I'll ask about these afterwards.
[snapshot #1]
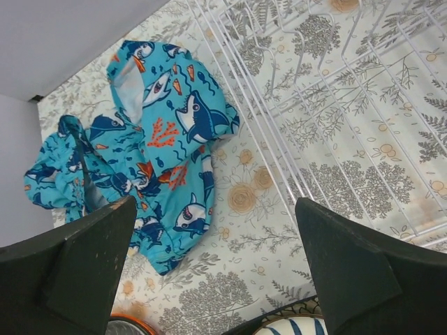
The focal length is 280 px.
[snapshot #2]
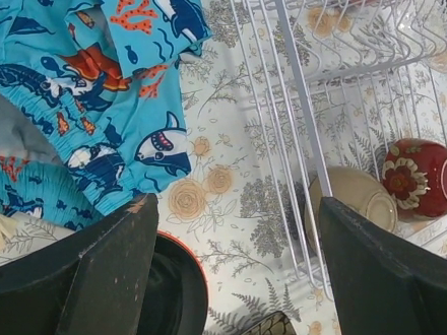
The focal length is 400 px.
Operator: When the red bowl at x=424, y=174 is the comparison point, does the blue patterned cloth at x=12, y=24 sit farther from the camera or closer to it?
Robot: Closer
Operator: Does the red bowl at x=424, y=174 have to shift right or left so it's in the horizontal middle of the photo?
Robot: Left
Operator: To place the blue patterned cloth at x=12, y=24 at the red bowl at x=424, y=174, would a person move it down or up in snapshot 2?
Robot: Down
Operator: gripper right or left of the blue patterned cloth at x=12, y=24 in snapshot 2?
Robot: Right
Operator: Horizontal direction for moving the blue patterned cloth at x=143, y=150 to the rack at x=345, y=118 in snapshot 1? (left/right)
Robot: Right
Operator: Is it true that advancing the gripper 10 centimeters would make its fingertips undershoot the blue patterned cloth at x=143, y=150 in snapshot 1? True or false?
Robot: True
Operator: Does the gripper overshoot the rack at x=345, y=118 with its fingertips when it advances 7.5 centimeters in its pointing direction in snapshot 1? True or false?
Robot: False
